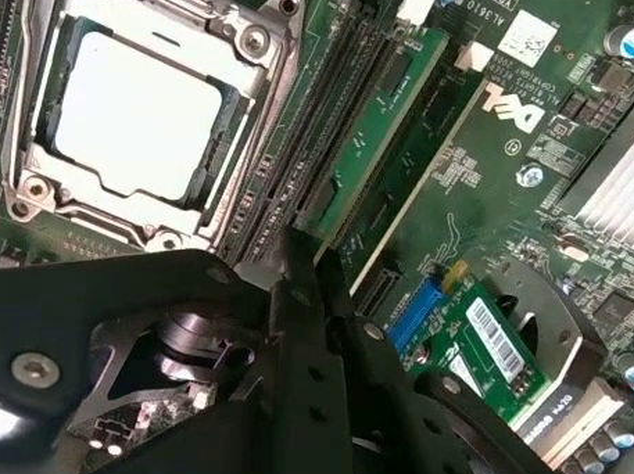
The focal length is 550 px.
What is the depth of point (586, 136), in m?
0.17
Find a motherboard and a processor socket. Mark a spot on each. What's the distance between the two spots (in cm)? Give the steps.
Motherboard: pixel (480, 128), depth: about 17.1 cm
Processor socket: pixel (163, 79), depth: about 15.9 cm
Gap across the image: about 9.8 cm
Depth gap = 17.1 - 15.9 = 1.2 cm
Straight-line distance = sqrt(gap across the image^2 + depth gap^2) = sqrt(9.8^2 + 1.2^2) = 9.9 cm
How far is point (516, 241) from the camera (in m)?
0.19
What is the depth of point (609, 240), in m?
0.19
